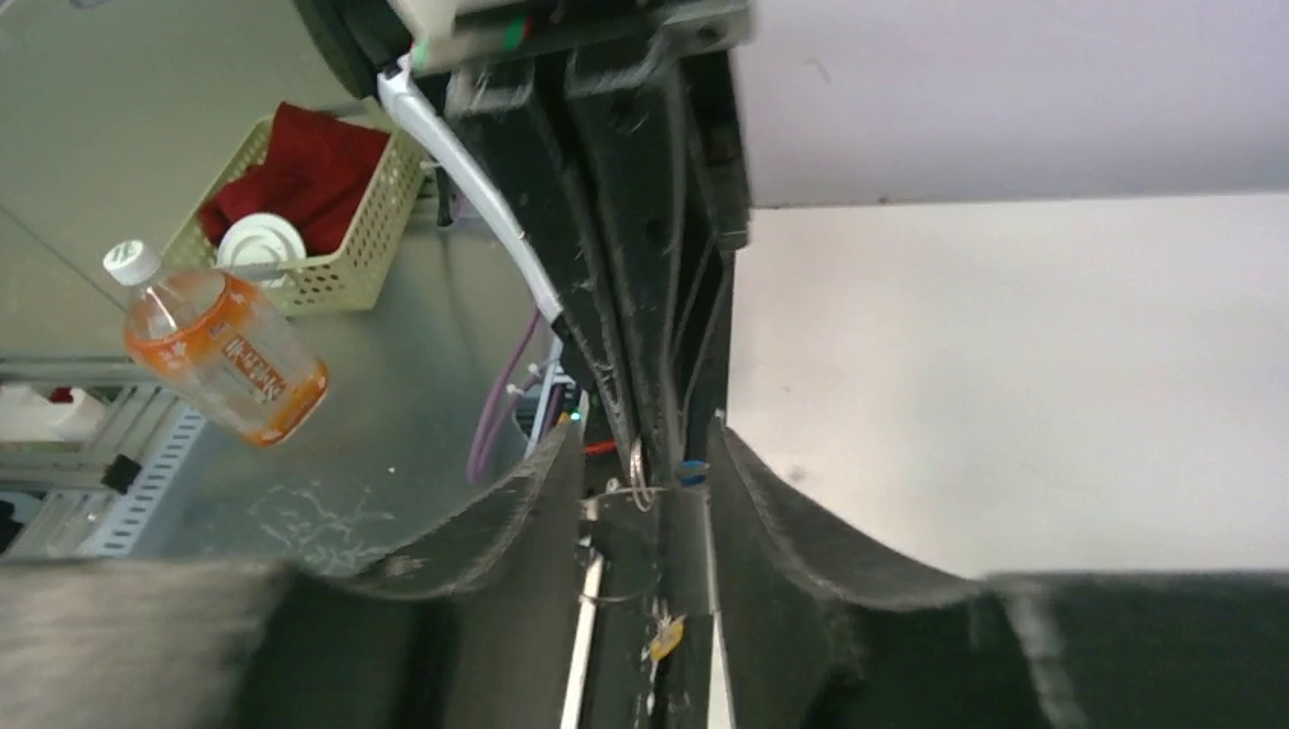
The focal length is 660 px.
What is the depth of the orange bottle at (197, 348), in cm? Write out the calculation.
Real size ≈ 9.9 cm
Edge pixels: (168, 385), (249, 282)
Size in the image = √((249 - 168)² + (385 - 282)²) = 131 px
Distance = focal length × real size / size in the image = 660 × 9.9 / 131 = 49.9 cm
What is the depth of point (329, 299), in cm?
67.3
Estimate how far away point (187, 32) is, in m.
1.03
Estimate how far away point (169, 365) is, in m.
0.49
